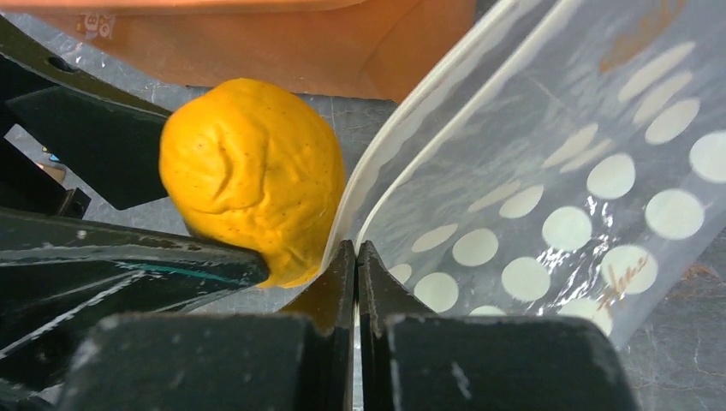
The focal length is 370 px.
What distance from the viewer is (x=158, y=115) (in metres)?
0.143

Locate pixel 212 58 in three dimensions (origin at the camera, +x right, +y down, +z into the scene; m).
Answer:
(-0.116, -0.115, 0.286)

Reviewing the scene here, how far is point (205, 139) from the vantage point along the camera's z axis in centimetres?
10.3

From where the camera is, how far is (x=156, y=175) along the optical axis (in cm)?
15.9

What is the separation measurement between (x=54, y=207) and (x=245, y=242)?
0.324 feet

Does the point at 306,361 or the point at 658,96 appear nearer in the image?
the point at 306,361

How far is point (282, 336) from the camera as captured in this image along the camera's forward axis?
3.3 centimetres

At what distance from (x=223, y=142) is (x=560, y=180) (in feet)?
0.747

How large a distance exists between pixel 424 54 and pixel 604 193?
6.10 inches

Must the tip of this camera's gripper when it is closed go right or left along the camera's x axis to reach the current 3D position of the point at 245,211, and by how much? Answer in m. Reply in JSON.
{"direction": "left", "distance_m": 0.033}

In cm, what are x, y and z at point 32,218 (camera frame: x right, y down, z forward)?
(-8.4, 0.3, 9.4)

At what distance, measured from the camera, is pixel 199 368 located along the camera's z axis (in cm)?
3.1

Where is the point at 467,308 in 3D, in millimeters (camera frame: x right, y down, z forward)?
(74, 71, 257)

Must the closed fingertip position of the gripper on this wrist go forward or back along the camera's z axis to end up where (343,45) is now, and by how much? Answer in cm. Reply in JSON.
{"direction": "forward", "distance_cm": 7.1}

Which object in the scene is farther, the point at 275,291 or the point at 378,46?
the point at 275,291

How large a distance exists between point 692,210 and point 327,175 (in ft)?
0.865

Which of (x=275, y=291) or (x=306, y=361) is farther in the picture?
(x=275, y=291)

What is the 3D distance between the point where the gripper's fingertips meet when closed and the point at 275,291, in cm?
20.4

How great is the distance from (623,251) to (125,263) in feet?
0.932

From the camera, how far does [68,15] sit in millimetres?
257

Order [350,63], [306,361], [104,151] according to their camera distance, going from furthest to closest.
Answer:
[350,63]
[104,151]
[306,361]

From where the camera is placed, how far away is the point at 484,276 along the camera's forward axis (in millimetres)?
257

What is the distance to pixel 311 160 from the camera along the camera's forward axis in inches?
4.61

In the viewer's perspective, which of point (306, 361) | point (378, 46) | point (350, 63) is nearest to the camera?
point (306, 361)

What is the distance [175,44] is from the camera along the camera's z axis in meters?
0.270

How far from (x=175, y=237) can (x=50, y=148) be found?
79mm

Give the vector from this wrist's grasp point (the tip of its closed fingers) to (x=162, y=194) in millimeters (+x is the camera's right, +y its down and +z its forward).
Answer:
(-89, -22, 18)
